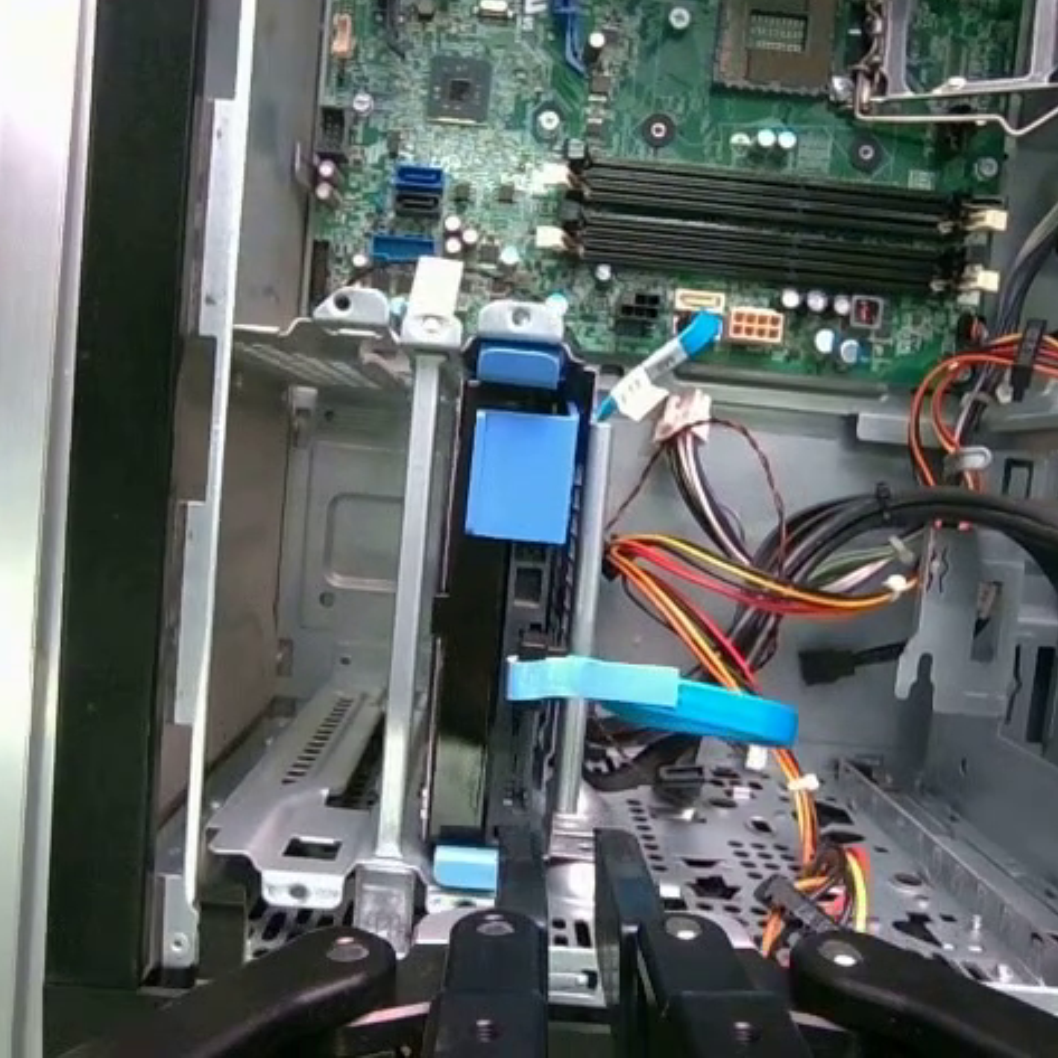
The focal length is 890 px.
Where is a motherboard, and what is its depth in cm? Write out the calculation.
Position in the image: (638, 157)
Endpoints: (312, 184), (998, 184)
Size in pixels = 998 - 312 = 686 px
Actual size ≈ 24.4 cm
Distance from the camera = focal length * actual size / size in pixels = 890 * 24.4 / 686 = 31.7 cm
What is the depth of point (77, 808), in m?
0.17
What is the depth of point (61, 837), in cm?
16.8
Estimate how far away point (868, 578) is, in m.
0.32
